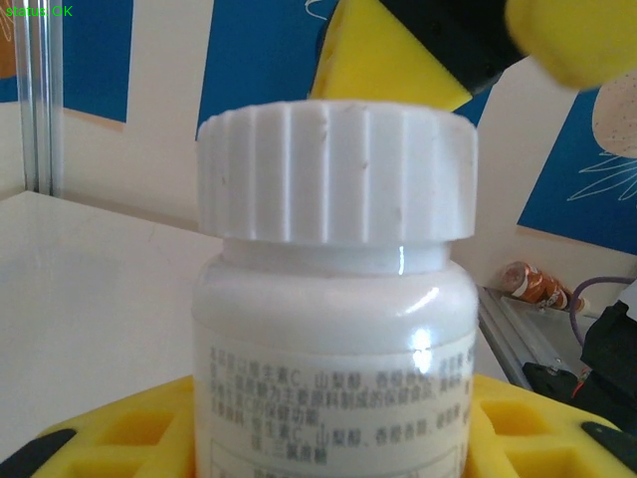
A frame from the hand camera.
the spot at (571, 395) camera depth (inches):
17.6
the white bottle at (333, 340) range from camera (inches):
1.7
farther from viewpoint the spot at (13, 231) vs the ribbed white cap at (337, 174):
spot at (13, 231)
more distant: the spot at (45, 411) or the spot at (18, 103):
spot at (18, 103)
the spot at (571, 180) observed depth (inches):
24.1
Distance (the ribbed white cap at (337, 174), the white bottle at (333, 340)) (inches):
0.7
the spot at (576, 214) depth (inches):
25.0
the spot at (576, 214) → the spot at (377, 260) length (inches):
28.4
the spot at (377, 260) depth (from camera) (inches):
1.8
